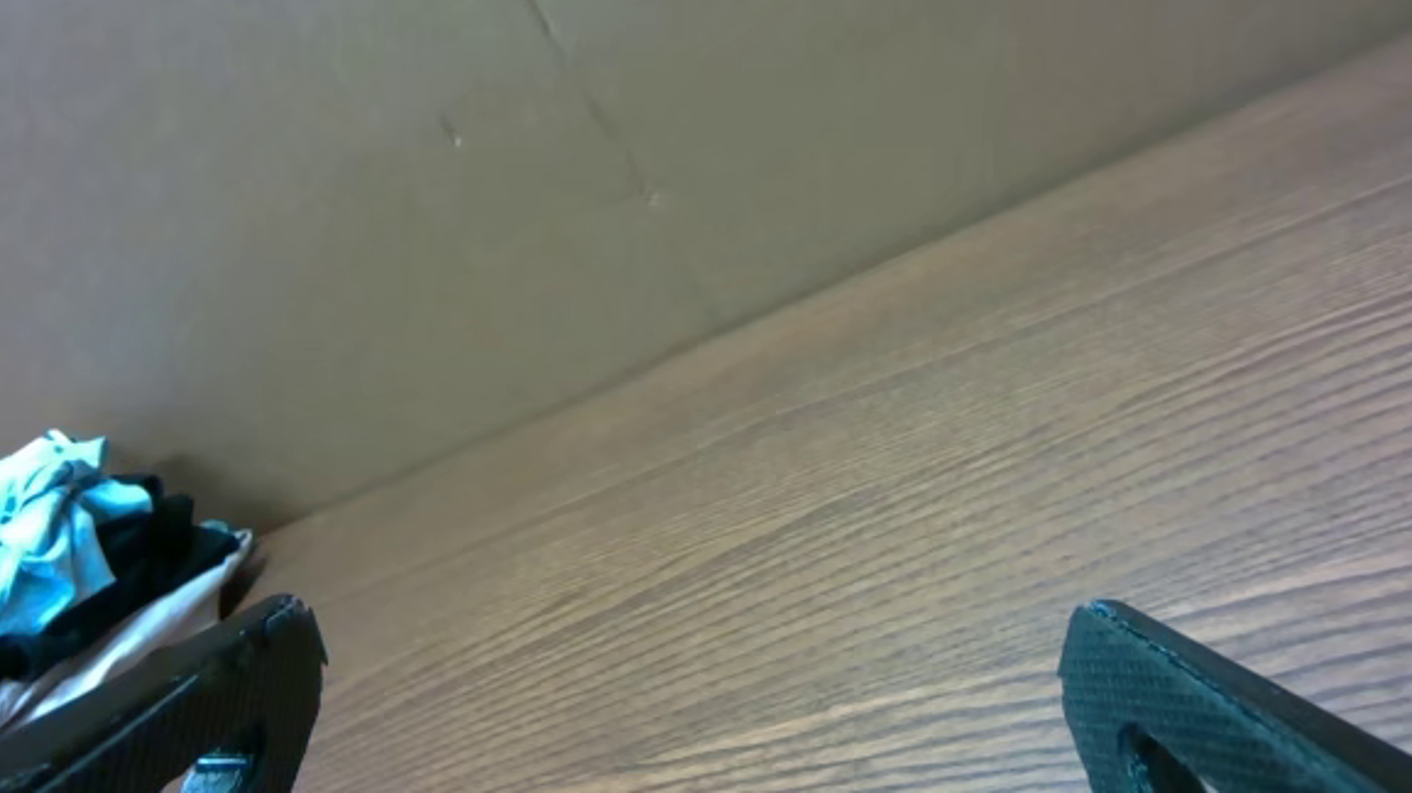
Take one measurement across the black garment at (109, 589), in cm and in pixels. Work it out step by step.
Physical span ≈ 17.7 cm
Endpoints: (30, 678), (190, 500)
Apparent span = √((190 - 30)² + (678 - 500)²) = 239 px
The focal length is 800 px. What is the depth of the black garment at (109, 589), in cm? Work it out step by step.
Depth = focal length × physical span / apparent span = 800 × 17.7 / 239 = 59.2 cm
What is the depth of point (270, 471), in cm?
75.3
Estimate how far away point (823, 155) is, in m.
0.58
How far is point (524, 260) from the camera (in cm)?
62.4
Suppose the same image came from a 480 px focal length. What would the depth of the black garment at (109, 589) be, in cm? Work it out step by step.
Depth = focal length × physical span / apparent span = 480 × 17.7 / 239 = 35.5 cm
